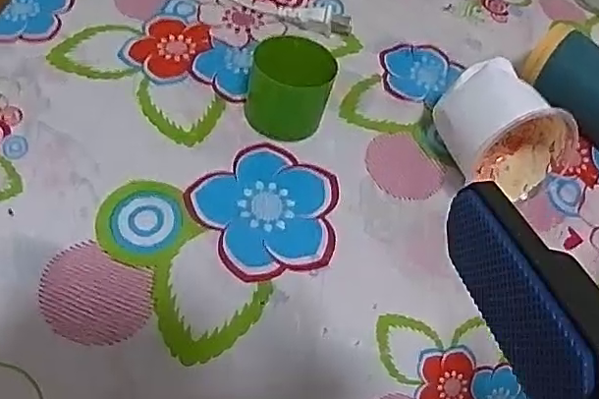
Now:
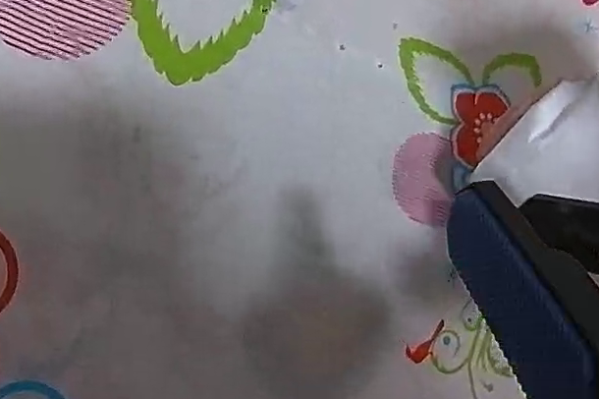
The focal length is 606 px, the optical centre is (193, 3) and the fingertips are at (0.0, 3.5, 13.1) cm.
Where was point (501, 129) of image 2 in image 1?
[464, 382]
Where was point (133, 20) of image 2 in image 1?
[155, 314]
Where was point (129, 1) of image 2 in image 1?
[152, 299]
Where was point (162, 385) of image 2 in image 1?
out of view
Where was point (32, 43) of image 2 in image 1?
[75, 332]
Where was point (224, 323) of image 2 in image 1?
out of view
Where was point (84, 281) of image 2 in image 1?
out of view
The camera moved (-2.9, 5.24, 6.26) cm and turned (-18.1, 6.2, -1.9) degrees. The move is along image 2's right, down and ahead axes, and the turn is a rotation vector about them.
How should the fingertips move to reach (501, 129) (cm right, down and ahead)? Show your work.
Same point in image 1: (464, 382)
Lens distortion: too large to triangulate
Depth by eye ~ 22.0 cm
Right of the camera ~ 12.6 cm
Down from the camera ~ 5.1 cm
From the fingertips = (right, down, depth) - fingertips = (12.6, 5.1, 22.0) - (0.0, 3.5, 13.1) = (12.6, 1.6, 8.9) cm
Is that point where the fingertips would close? no
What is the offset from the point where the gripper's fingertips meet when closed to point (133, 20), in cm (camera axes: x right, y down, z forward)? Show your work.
Same point in image 1: (155, 314)
Lens distortion: too large to triangulate
Depth by eye ~ 22.3 cm
Right of the camera = (x - centre x) * depth / focal length = (133 - 193) * 22.3 / 606 = -2.2 cm
Down from the camera = (y - centre y) * depth / focal length = (20 - 3) * 22.3 / 606 = 0.6 cm
From the fingertips = (right, down, depth) - fingertips = (-2.2, 0.6, 22.3) - (0.0, 3.5, 13.1) = (-2.2, -2.9, 9.2) cm
Is that point where the fingertips would close? no
